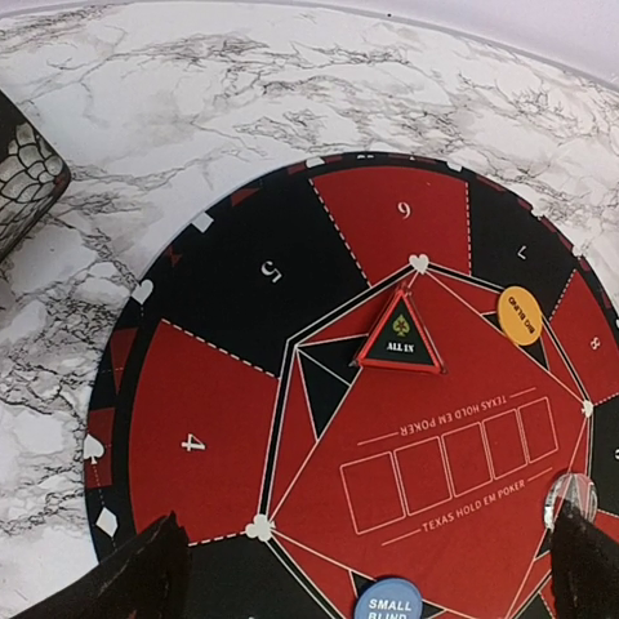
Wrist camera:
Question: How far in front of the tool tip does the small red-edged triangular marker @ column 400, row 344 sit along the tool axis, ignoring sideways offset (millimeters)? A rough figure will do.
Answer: 190

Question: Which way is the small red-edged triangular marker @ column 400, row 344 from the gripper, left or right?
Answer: right

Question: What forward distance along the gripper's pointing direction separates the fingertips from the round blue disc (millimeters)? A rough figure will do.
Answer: 81

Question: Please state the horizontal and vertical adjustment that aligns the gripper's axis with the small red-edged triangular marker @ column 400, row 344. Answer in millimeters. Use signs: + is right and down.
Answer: (+22, +48)

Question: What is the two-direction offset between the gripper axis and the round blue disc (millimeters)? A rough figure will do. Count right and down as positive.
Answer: (+16, +176)

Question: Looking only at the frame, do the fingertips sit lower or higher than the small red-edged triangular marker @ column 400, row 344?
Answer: lower

